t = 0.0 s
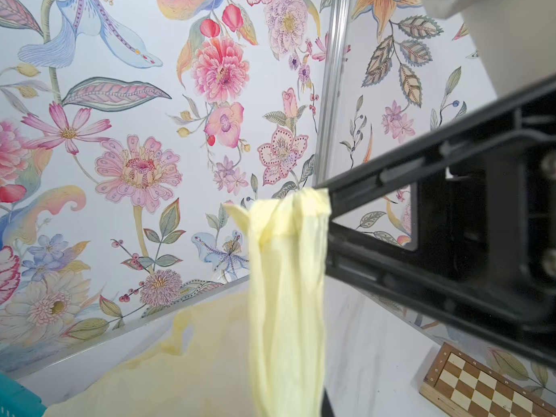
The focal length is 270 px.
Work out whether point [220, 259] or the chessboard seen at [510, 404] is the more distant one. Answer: Point [220, 259]
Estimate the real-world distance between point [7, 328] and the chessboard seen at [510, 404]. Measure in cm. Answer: 84.9 centimetres
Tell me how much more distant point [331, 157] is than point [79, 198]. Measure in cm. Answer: 30.8 centimetres
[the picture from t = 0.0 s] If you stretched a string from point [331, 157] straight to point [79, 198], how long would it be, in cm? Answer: 61.2 centimetres
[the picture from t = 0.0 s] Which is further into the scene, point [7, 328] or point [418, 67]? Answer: Point [418, 67]
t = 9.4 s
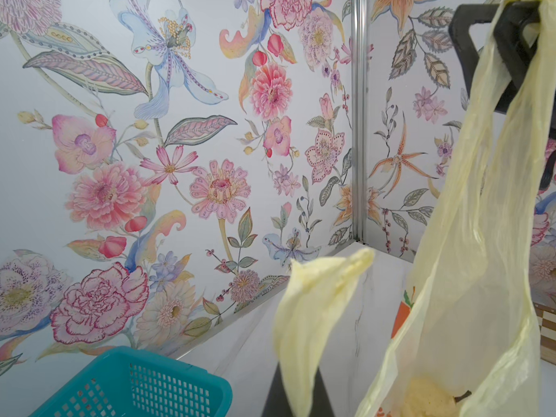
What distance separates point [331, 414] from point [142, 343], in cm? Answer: 64.2 centimetres
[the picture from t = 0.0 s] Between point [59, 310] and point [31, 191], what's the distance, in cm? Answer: 21.3 centimetres
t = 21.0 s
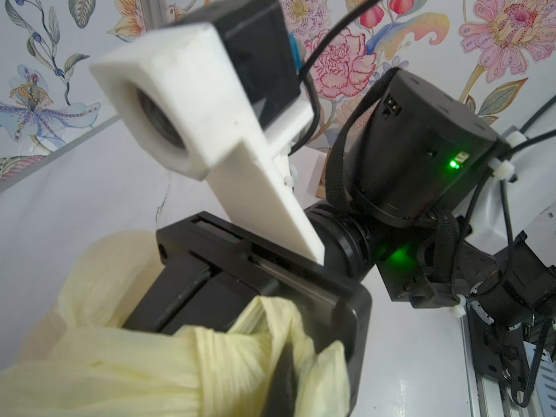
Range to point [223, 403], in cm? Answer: 8.0 centimetres
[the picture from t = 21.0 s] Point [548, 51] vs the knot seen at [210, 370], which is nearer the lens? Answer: The knot seen at [210, 370]
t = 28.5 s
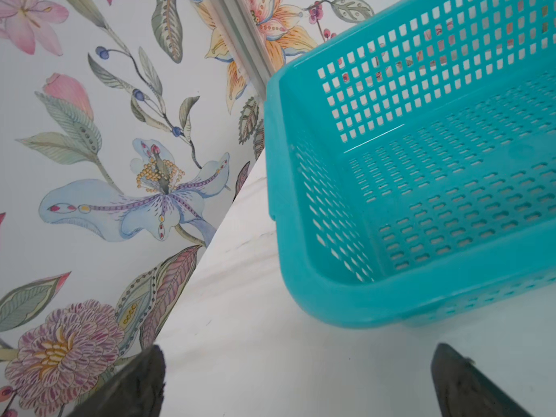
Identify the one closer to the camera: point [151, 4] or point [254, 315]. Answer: Point [254, 315]
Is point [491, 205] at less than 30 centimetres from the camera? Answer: Yep
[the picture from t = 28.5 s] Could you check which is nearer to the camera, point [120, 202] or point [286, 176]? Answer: Point [286, 176]
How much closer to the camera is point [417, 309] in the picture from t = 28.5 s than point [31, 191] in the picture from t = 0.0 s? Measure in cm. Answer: 38.6 centimetres
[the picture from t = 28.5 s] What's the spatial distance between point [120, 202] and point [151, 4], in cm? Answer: 24.5 centimetres
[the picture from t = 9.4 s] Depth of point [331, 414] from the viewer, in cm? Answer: 6.5 centimetres
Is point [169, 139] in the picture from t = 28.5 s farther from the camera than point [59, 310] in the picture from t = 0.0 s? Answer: Nope
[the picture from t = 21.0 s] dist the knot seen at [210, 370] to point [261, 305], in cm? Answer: 2.3 centimetres
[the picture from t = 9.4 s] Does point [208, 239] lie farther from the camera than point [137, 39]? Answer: Yep
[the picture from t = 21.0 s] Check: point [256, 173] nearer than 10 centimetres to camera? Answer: Yep
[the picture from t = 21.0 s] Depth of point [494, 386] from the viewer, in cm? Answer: 32.3 centimetres
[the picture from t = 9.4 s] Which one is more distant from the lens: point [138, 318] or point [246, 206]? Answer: Point [246, 206]
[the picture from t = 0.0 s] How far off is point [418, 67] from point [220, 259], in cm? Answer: 64.9 centimetres
